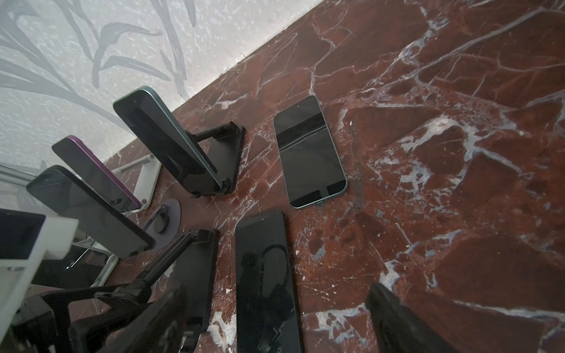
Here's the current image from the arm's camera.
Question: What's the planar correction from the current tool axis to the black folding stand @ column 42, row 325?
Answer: Left: 17.9cm, then down: 7.7cm.

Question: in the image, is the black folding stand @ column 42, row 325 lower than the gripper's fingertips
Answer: Yes.

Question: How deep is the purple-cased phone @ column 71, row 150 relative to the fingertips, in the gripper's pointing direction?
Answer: Approx. 24.0cm.

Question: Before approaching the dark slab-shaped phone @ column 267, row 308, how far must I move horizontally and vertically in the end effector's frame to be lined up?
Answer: Left: 0.6cm, then down: 11.7cm.

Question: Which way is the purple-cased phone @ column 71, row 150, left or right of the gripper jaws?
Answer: Left.

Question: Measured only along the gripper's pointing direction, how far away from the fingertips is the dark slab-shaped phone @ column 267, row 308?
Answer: Approx. 6.5cm.

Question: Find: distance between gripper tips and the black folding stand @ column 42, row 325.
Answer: Approx. 19.7cm.

